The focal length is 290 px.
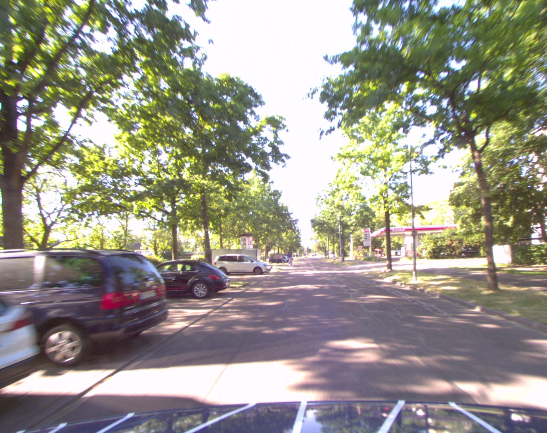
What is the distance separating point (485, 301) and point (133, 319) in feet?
29.9

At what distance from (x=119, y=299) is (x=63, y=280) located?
81 centimetres

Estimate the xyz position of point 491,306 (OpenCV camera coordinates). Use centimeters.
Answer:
(608, 243, 712)

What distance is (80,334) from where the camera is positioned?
169 inches

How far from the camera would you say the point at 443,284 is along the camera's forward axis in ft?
37.6

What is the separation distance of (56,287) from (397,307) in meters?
7.91

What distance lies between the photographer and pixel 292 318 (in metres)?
7.15

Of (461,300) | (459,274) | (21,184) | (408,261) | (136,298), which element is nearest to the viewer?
(136,298)

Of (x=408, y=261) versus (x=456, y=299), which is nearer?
(x=456, y=299)

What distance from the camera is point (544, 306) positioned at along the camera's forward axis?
6.59 meters

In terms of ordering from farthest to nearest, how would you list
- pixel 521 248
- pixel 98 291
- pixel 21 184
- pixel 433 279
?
pixel 521 248 → pixel 433 279 → pixel 21 184 → pixel 98 291

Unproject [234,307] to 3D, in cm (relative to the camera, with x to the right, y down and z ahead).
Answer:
(-127, 304, 951)

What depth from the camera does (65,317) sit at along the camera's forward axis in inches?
170

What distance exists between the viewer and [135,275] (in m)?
5.20

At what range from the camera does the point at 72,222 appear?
2291 cm

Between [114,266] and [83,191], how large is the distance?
14.2 m

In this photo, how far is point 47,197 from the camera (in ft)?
74.2

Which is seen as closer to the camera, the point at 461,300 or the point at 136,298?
the point at 136,298

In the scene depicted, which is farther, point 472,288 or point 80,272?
point 472,288

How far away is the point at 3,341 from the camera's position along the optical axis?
3178 mm

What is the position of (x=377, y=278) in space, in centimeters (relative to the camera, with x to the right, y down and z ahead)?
(676, 394, 1749)

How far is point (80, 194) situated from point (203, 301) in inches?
434

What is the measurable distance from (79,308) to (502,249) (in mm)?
29340
